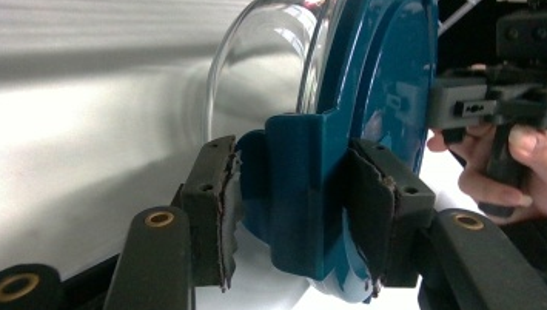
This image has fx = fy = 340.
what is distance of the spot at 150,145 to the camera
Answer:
Roughly 6.3 in.
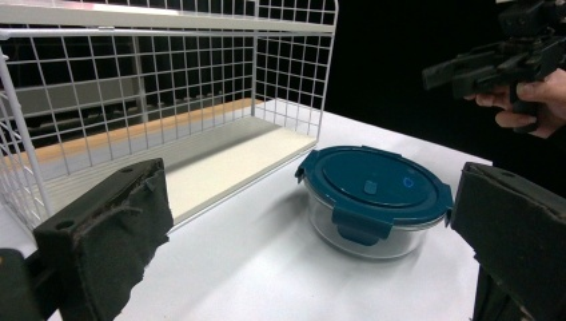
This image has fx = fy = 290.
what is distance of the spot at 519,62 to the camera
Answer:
Roughly 11.7 in.
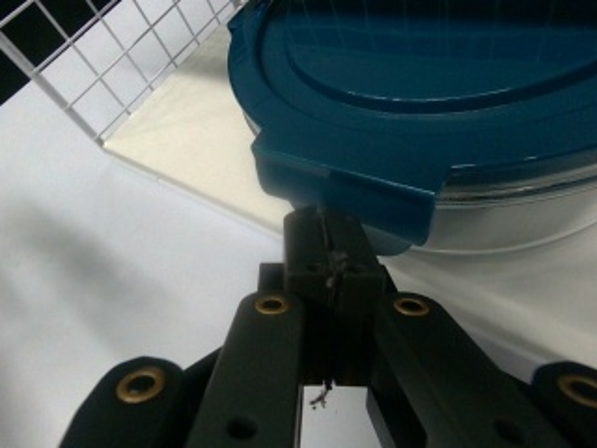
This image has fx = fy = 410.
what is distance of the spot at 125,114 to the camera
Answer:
Roughly 11.4 in.
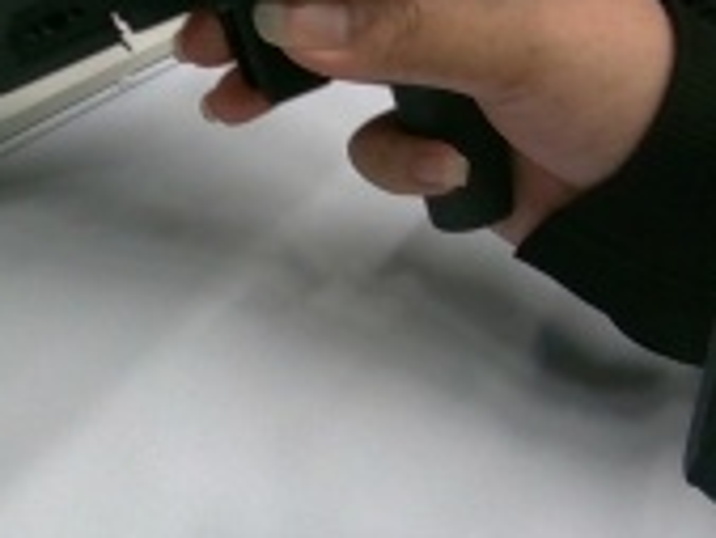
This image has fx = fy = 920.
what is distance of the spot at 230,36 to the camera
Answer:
Roughly 9.2 in.
